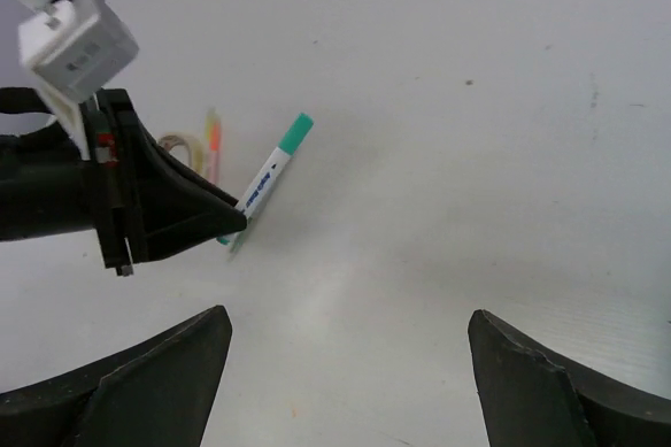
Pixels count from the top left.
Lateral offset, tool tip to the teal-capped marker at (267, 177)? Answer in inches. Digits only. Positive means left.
3.0
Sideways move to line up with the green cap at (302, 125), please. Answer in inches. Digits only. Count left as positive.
1.7
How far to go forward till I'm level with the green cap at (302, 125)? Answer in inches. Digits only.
8.3
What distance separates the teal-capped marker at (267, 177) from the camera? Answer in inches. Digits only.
14.4
